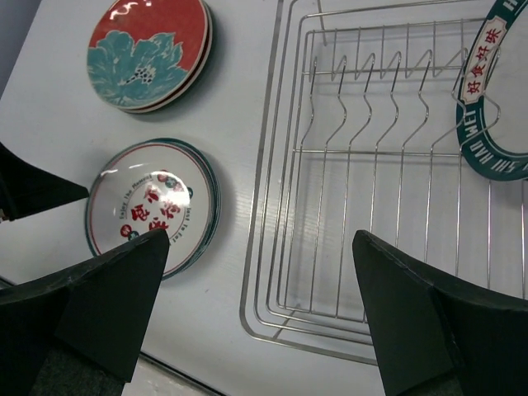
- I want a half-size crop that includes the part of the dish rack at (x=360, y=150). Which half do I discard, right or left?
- left
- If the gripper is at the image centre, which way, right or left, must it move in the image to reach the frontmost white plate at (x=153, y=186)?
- left
